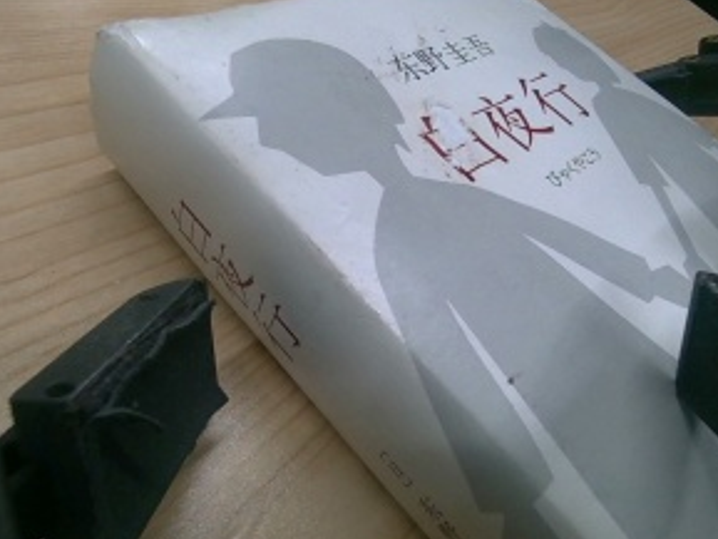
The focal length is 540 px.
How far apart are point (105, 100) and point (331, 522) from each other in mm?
96

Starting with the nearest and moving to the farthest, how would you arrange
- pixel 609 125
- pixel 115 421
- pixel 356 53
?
1. pixel 115 421
2. pixel 356 53
3. pixel 609 125

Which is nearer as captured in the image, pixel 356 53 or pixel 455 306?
pixel 455 306

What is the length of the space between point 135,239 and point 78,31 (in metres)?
0.080

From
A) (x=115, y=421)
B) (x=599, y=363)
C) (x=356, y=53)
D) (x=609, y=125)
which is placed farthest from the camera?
(x=609, y=125)

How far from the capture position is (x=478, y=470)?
0.268ft

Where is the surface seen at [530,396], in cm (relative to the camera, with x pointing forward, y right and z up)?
(7.8, 2.5, -1.9)

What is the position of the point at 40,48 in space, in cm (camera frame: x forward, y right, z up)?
(15.4, -8.8, 6.1)

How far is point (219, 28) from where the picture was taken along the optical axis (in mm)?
116

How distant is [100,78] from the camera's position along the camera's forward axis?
0.112 metres

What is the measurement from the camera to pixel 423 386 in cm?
8.3

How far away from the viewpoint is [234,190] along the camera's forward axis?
9.9 centimetres

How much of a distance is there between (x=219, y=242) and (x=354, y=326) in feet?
0.125

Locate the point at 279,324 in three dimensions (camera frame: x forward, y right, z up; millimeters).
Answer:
(102, -15, -10)

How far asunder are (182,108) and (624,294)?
89 millimetres

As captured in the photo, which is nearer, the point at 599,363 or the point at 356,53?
the point at 599,363

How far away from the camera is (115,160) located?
0.402ft

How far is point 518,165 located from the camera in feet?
0.372

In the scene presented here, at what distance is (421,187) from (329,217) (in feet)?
0.067

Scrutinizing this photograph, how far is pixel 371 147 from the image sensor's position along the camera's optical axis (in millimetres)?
100

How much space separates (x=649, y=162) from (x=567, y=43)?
5.6 cm

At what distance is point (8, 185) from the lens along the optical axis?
125 millimetres
